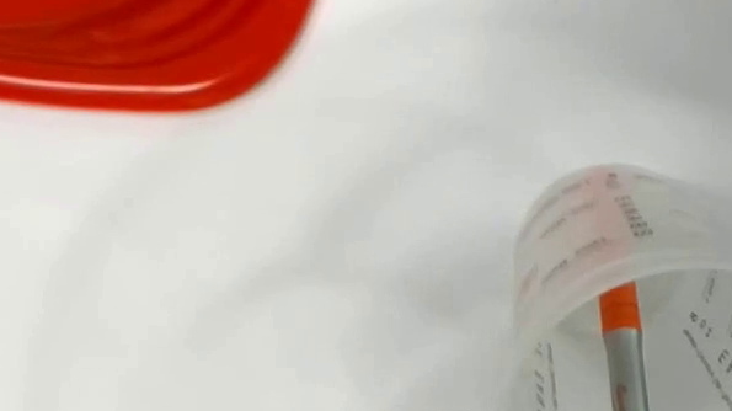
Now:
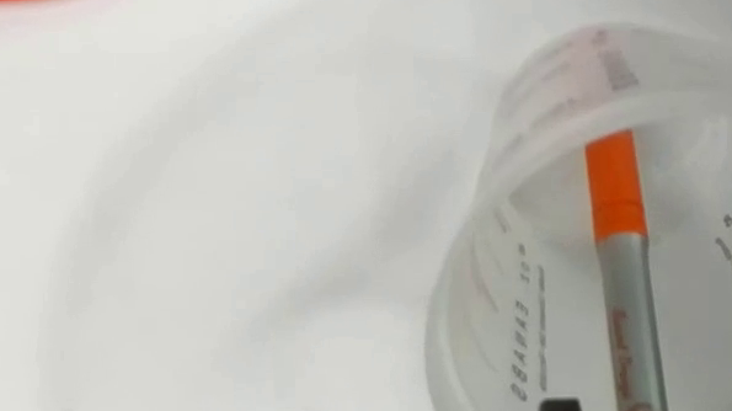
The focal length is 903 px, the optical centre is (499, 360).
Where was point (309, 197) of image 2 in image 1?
[365, 274]
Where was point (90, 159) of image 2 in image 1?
[193, 234]
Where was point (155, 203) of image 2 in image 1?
[240, 271]
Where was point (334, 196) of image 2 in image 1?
[385, 274]
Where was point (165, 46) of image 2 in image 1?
[269, 153]
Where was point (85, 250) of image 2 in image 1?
[176, 304]
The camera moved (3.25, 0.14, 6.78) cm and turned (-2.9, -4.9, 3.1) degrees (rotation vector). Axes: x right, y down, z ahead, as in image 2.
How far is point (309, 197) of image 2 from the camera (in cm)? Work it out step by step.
In image 1: (365, 274)
Lens distortion: small
Corrected for the turn = (365, 274) rotated by (2.9, 4.9, -3.1) degrees = (437, 234)
Shift in x = 437 - 309 = 128 px
Pixels from centre = 437 - 499 = -62 px
Depth = (focal length * move right - pixels from centre * move ahead) / shift = (903 * 3.25 - (-62) * 6.78) / 128 = (2934.75 - (-420.36)) / 128 = 3355.11 / 128 = 26.2 cm
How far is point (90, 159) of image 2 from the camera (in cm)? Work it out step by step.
In image 1: (193, 234)
Lens distortion: small
Corrected for the turn = (193, 234) rotated by (2.9, 4.9, -3.1) degrees = (267, 205)
Shift in x = 267 - 90 = 177 px
Pixels from centre = 267 - 499 = -232 px
Depth = (focal length * move right - pixels from centre * move ahead) / shift = (903 * 3.25 - (-232) * 6.78) / 177 = (2934.75 - (-1572.96)) / 177 = 4507.71 / 177 = 25.5 cm
